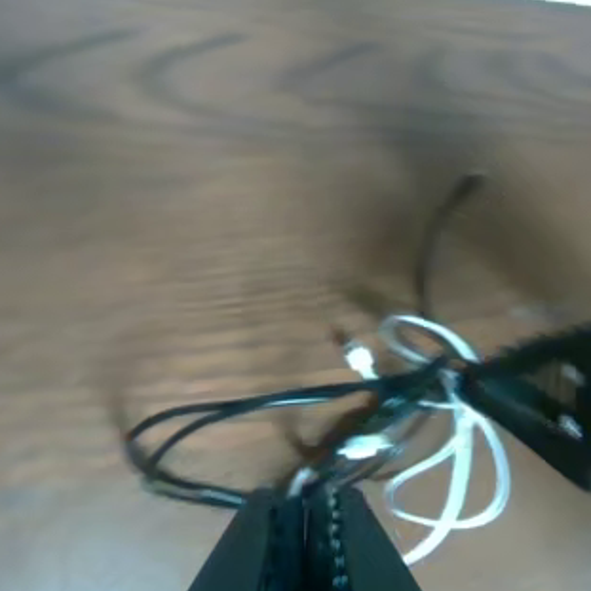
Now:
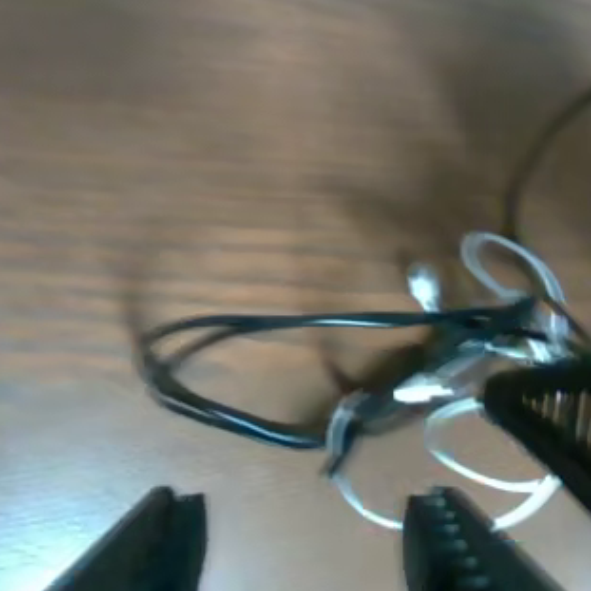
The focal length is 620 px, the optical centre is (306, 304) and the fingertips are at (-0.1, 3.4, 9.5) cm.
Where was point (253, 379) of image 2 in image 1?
[227, 458]
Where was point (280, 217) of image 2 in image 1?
[231, 319]
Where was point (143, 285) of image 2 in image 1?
[123, 392]
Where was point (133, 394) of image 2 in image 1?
[127, 485]
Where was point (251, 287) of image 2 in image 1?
[215, 381]
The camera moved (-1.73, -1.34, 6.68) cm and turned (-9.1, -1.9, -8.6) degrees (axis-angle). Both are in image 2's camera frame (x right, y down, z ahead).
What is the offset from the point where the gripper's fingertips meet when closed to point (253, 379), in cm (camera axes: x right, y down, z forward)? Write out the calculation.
Same point in image 1: (227, 458)
Lens distortion: small
Without the rotation = (227, 458) rotated by (9.1, 1.9, 8.6) degrees = (235, 345)
Disparity in y = 345 - 379 = -34 px
Pixels from centre = 345 - 304 = 41 px
Depth = (focal length * move down - pixels from centre * move ahead) / disparity = (620 * (-1.34) - 41 * 6.68) / (-34) = (-830.8 - 273.88) / (-34) = -1104.68 / (-34) = 32.5 cm
Right of the camera = (x - centre x) * depth / focal length = (253 - 306) * 32.5 / 620 = -2.8 cm
Down from the camera = (y - centre y) * depth / focal length = (379 - 304) * 32.5 / 620 = 3.9 cm
From the fingertips = (right, down, depth) - fingertips = (-2.8, 3.9, 32.5) - (-0.1, 3.4, 9.5) = (-2.7, 0.5, 23.0) cm
Between the fingers? no
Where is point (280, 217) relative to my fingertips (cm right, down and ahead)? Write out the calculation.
Same point in image 1: (231, 319)
Lens distortion: small
Without the rotation = (231, 319) rotated by (9.1, 1.9, 8.6) degrees = (257, 211)
Disparity in x = 257 - 280 = -23 px
Pixels from centre = 257 - 306 = -49 px
Depth = (focal length * move right - pixels from centre * move ahead) / disparity = (620 * (-1.73) - (-49) * 6.68) / (-23) = (-1072.6 - (-327.32)) / (-23) = -745.28 / (-23) = 32.4 cm
Right of the camera = (x - centre x) * depth / focal length = (280 - 306) * 32.4 / 620 = -1.4 cm
Down from the camera = (y - centre y) * depth / focal length = (217 - 304) * 32.4 / 620 = -4.5 cm
From the fingertips = (right, down, depth) - fingertips = (-1.4, -4.5, 32.4) - (-0.1, 3.4, 9.5) = (-1.3, -7.9, 22.9) cm
Between the fingers? no
